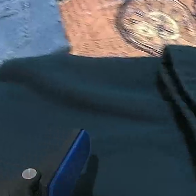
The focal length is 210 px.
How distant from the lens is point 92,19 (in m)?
0.288

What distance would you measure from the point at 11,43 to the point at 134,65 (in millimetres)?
203

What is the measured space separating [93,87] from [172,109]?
0.236ft

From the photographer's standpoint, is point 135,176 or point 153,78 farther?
point 153,78

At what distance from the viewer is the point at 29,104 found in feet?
0.631

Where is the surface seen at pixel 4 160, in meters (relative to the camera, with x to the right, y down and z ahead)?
(-0.083, 0.053, 0.163)

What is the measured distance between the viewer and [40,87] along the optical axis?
0.198 m

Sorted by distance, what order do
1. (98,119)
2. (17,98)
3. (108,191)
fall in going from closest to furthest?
(108,191)
(98,119)
(17,98)

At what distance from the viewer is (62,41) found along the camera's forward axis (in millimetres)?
268

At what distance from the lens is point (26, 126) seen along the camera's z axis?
0.179 metres

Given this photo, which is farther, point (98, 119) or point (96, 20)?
point (96, 20)

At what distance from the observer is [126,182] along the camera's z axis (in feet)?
0.480

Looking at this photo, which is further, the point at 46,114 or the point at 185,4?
the point at 185,4

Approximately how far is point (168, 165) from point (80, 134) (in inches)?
3.17

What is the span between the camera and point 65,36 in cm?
27.6

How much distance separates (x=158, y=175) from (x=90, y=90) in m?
0.093

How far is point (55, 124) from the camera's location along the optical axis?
0.176m

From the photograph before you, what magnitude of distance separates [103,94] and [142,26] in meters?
0.148

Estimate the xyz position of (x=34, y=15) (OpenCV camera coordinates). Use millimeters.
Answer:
(-112, -129, 322)

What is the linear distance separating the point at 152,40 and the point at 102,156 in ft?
0.565

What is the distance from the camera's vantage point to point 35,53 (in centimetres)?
27.2

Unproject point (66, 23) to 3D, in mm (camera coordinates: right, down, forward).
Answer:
(-52, -110, 305)

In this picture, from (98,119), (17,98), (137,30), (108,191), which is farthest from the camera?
(137,30)
